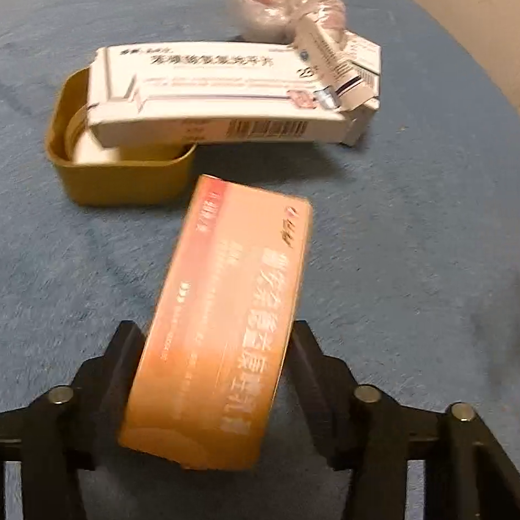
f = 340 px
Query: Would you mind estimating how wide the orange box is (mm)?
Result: 42 mm or so.
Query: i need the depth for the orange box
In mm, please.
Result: The camera is 98 mm from the orange box.
